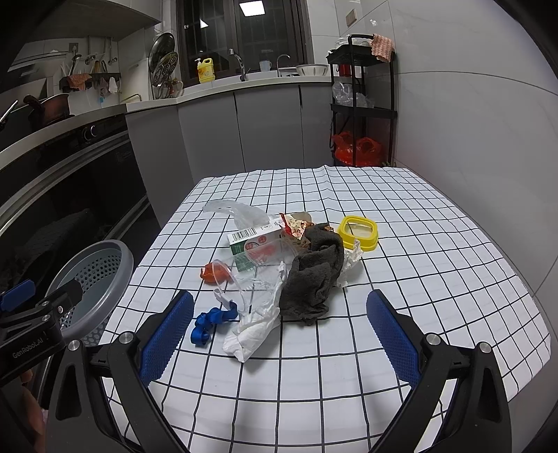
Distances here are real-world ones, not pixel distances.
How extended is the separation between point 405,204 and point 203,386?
0.48 m

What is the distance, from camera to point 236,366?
18.7 centimetres

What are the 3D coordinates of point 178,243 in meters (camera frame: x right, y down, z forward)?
(-0.190, 0.010, 0.370)

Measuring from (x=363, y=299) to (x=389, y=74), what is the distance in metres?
0.93

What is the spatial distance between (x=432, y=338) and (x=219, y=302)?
0.800 feet

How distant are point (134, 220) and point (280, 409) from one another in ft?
2.63

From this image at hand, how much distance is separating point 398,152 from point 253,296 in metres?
0.85

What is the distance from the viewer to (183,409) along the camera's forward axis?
143mm

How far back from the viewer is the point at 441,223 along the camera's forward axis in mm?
341

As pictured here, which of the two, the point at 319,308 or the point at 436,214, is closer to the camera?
the point at 319,308

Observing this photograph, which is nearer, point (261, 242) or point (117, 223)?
point (261, 242)

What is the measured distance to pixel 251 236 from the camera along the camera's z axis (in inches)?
11.06

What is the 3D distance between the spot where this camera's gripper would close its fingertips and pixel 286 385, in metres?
0.11

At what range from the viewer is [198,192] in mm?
558

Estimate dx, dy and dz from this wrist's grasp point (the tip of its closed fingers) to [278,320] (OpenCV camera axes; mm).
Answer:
(-3, 52, 90)

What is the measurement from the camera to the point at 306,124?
1049 millimetres

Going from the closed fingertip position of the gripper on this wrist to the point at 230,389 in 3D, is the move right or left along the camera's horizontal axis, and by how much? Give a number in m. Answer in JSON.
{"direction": "left", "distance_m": 0.049}

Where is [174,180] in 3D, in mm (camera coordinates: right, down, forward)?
(-557, -302, 1010)

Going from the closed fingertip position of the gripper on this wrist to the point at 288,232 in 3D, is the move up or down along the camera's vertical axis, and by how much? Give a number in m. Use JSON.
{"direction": "up", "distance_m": 0.043}

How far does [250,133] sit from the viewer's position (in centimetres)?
108.4

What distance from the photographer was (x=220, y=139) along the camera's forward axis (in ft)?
3.60

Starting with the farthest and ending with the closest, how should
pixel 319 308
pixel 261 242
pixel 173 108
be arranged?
pixel 173 108 > pixel 261 242 > pixel 319 308

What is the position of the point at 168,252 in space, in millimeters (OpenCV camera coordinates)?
(-200, 27, 350)

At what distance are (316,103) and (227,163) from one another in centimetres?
61.7

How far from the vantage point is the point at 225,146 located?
112.9 centimetres

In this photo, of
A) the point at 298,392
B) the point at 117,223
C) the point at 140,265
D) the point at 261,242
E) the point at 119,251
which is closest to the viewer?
the point at 298,392

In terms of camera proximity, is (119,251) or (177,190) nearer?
(119,251)
